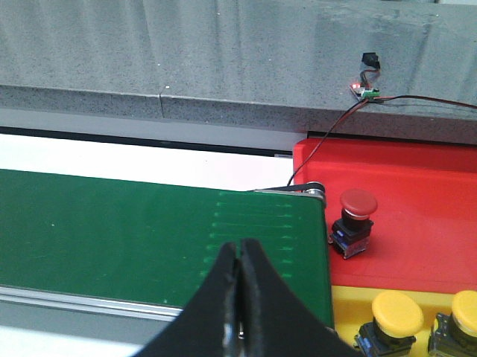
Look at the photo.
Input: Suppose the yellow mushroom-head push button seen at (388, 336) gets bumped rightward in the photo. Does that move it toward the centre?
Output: no
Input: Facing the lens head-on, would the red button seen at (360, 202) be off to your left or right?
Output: left
